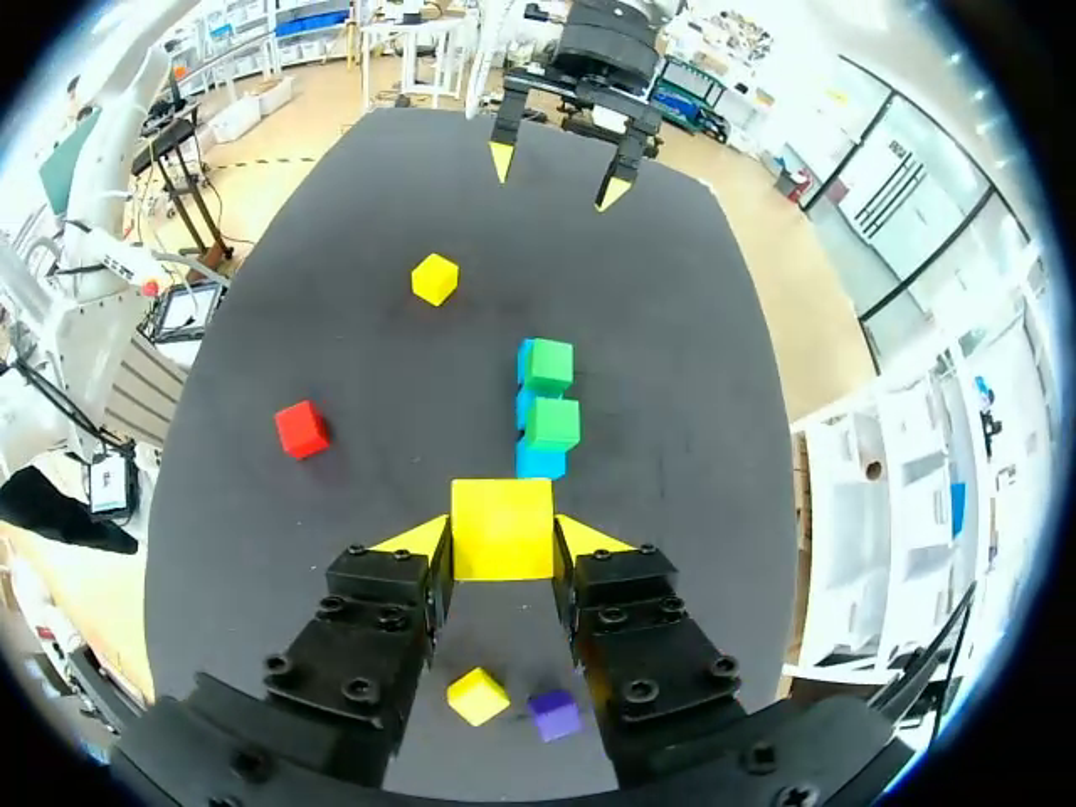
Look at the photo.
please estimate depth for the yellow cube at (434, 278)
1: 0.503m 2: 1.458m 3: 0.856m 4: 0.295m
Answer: 4: 0.295m
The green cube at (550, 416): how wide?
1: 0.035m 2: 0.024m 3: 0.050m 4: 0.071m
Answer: 1: 0.035m
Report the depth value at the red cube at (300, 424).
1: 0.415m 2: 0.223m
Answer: 2: 0.223m
